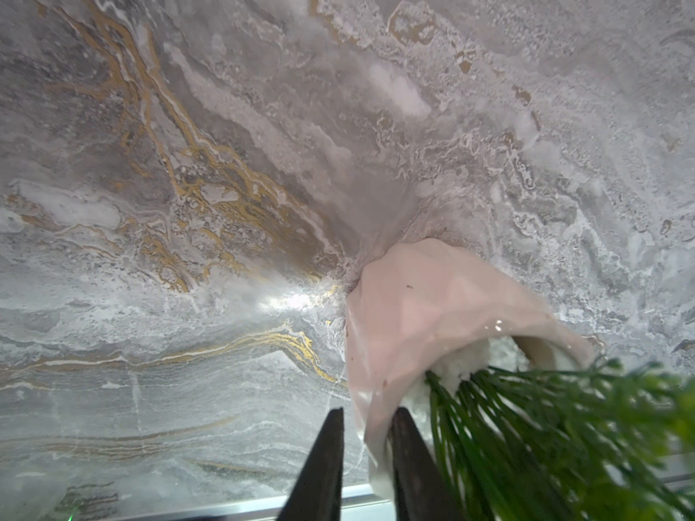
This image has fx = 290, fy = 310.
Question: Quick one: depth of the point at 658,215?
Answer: About 16.3 cm.

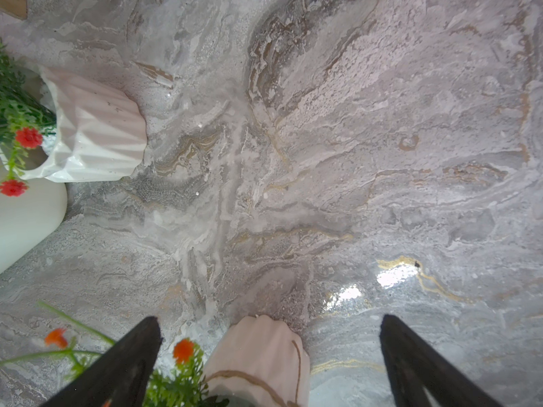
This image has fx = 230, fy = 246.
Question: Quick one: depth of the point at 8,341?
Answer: About 32.2 cm.

